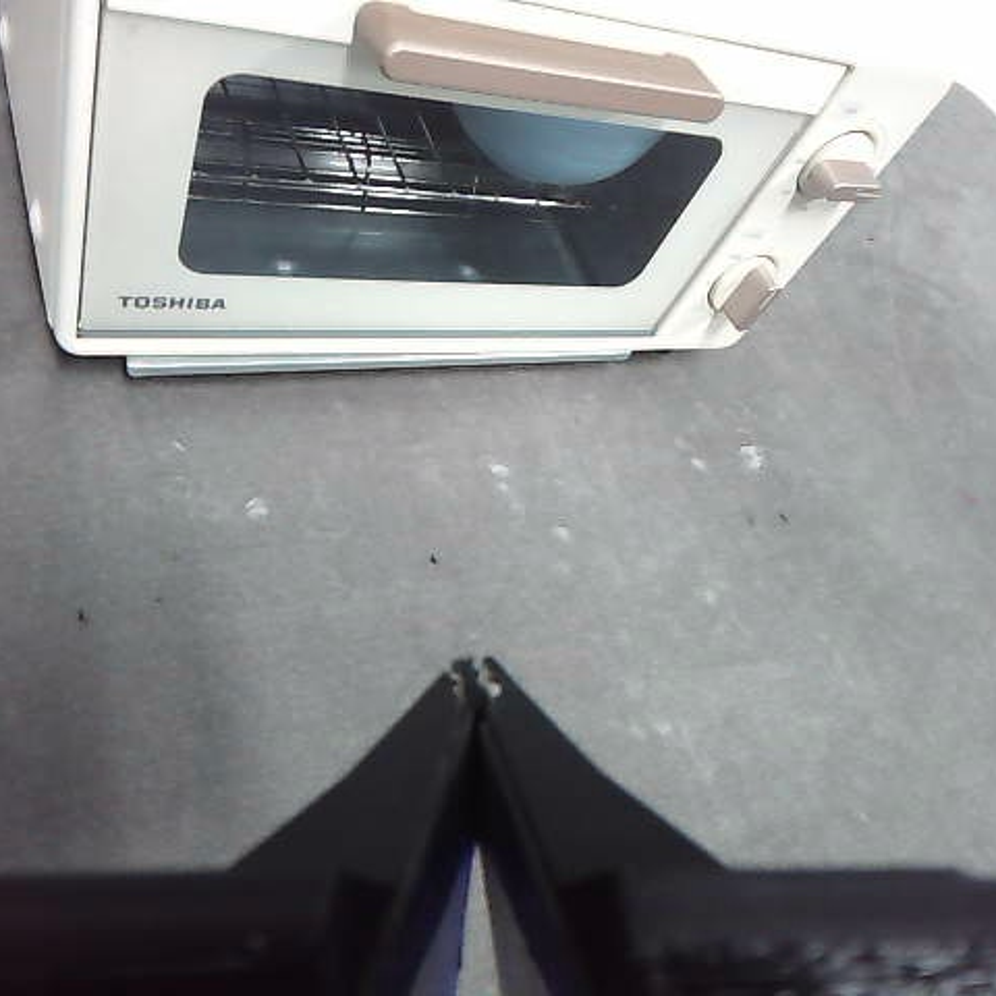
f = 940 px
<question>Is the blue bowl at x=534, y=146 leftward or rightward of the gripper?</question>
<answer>right</answer>
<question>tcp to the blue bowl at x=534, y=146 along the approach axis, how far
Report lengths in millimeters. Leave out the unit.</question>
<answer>301</answer>
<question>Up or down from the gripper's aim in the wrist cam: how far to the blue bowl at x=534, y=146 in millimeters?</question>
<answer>up: 71</answer>
